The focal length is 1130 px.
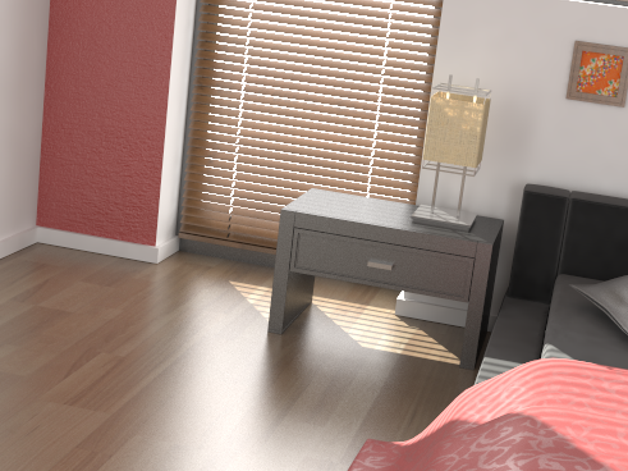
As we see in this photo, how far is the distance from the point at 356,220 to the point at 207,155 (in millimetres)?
1031

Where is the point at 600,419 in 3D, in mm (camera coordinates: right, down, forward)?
(617, 395, 2416)

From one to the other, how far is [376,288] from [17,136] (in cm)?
147

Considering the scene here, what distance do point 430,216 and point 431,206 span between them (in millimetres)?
70

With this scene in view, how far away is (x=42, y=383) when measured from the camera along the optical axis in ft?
10.5

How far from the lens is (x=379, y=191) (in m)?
4.36

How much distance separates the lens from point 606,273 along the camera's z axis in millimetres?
3743

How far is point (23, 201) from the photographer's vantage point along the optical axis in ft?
14.5

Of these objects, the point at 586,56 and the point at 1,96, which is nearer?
the point at 586,56

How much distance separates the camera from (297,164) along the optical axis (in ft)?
14.6

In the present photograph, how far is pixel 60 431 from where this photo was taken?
293cm

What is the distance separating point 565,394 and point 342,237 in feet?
4.07

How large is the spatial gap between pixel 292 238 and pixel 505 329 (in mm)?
757

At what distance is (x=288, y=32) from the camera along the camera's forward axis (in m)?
4.31

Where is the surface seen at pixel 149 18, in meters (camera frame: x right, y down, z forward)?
(-0.61, -0.81, 4.26)

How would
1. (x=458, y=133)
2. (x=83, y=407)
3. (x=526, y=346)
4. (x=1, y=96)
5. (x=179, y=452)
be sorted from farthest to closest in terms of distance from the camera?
1. (x=1, y=96)
2. (x=458, y=133)
3. (x=526, y=346)
4. (x=83, y=407)
5. (x=179, y=452)

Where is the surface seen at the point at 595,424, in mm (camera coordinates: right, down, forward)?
(596, 400, 2380)

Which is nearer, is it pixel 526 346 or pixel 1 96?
pixel 526 346

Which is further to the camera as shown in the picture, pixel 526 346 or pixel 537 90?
pixel 537 90

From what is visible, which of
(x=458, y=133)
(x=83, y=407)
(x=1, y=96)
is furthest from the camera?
(x=1, y=96)

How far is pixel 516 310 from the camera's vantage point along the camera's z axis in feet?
12.2

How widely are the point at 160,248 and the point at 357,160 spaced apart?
2.74 feet

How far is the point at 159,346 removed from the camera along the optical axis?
3.58 m
